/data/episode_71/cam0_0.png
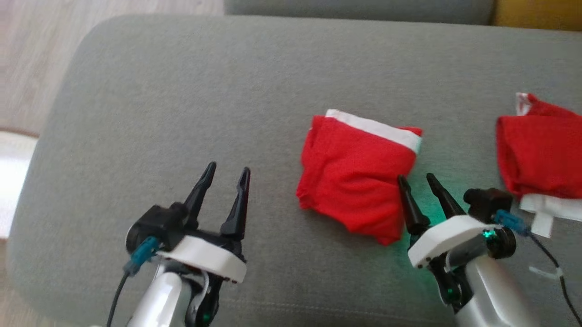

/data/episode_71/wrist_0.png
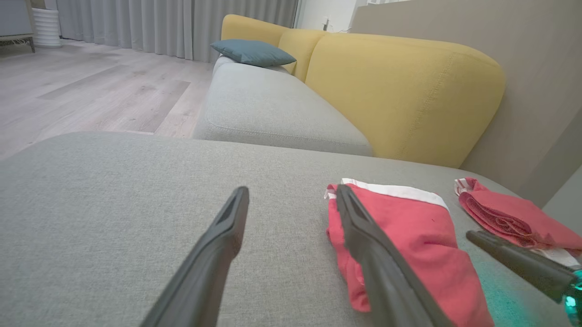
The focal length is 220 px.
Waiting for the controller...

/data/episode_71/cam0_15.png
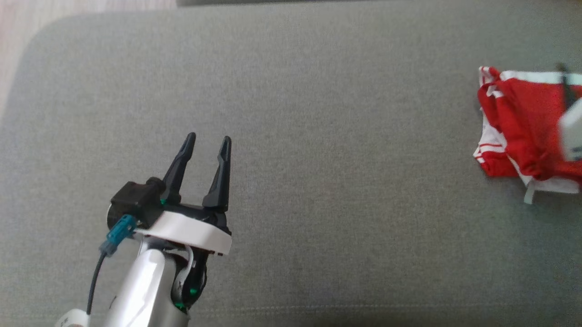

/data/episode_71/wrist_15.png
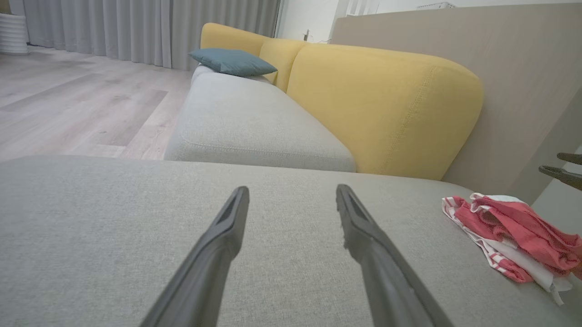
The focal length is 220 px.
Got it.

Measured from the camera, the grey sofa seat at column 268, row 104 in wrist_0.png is 731 mm away.
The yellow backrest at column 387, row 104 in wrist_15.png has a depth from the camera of 676 mm.
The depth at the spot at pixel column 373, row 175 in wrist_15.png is 532 mm.
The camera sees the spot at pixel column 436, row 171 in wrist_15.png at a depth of 757 mm.
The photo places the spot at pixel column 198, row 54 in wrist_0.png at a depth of 3246 mm.
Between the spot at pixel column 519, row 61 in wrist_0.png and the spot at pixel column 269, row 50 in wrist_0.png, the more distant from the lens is the spot at pixel column 269, row 50 in wrist_0.png.
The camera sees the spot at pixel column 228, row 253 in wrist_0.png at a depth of 77 mm.
